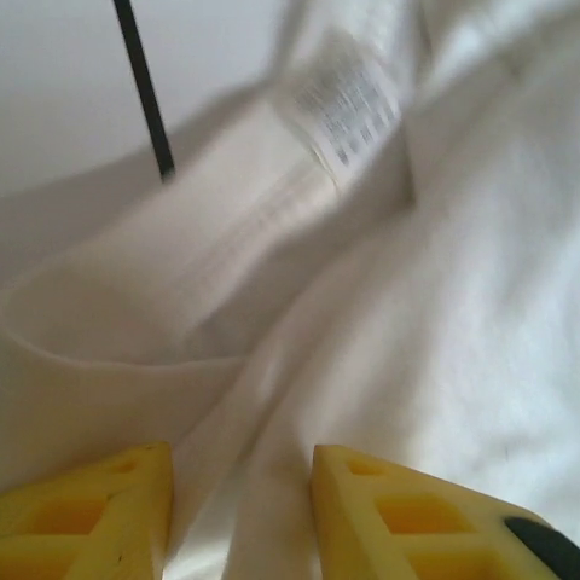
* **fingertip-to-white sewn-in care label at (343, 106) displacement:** right 1.1in; up 2.4in; forward 2.7in
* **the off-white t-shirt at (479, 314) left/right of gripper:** right
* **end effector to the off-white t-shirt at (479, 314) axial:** 2.7in
